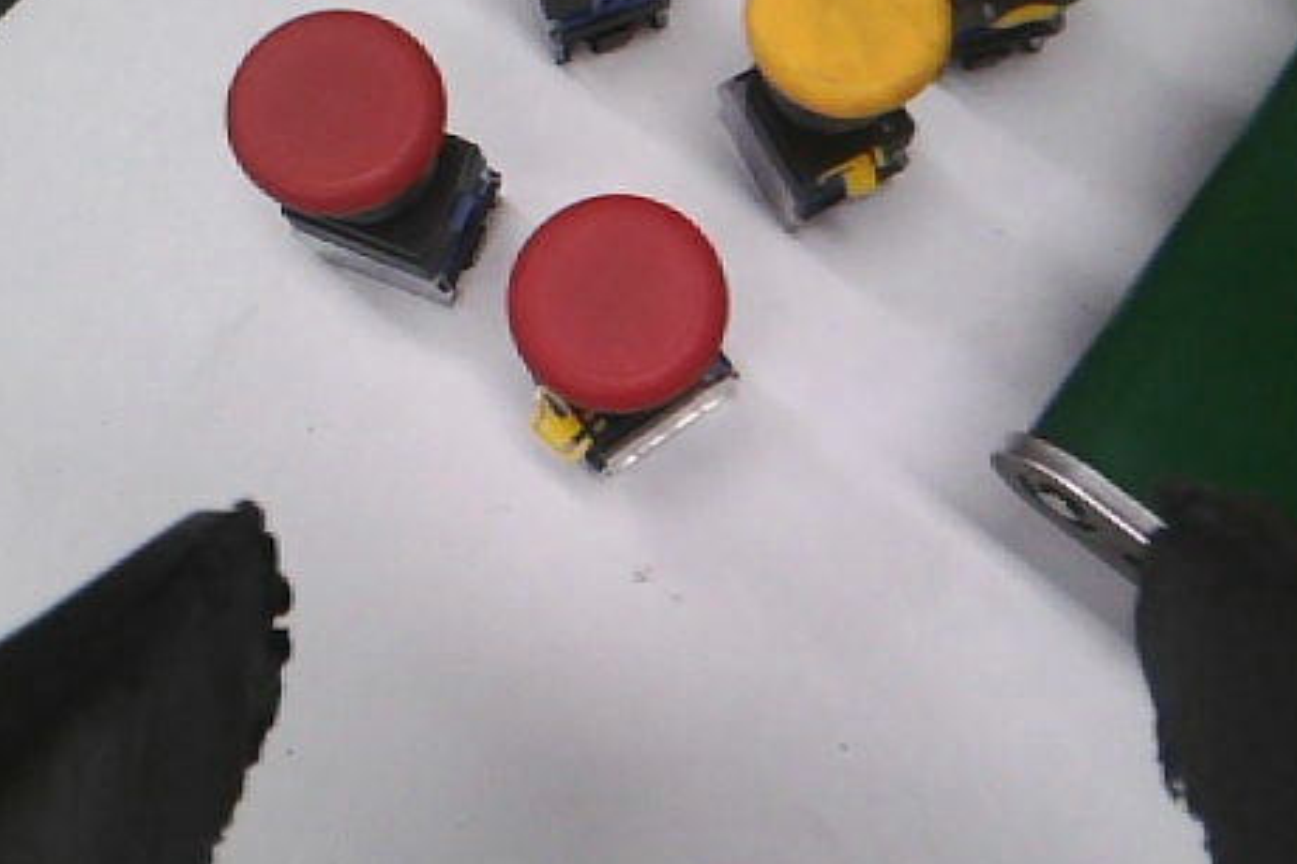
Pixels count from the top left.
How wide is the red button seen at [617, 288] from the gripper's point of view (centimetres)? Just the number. 3.7
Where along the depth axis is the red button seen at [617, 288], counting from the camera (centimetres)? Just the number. 23.7
